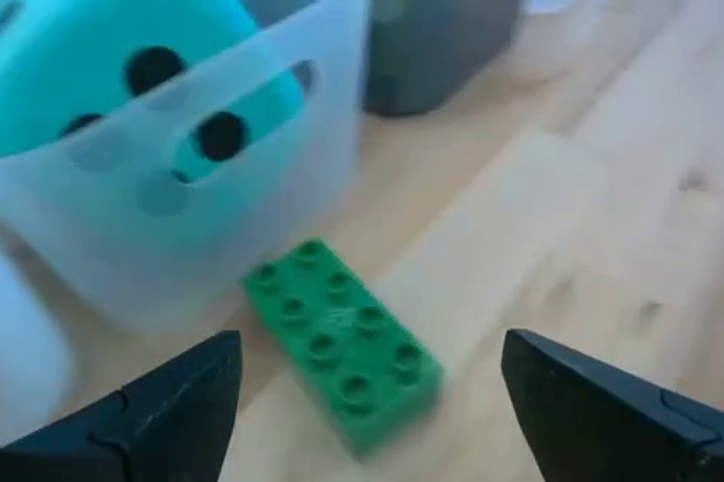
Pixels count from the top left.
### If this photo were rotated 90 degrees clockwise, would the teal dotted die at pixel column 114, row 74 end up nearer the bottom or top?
Top

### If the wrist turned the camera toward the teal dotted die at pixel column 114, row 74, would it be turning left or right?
Left

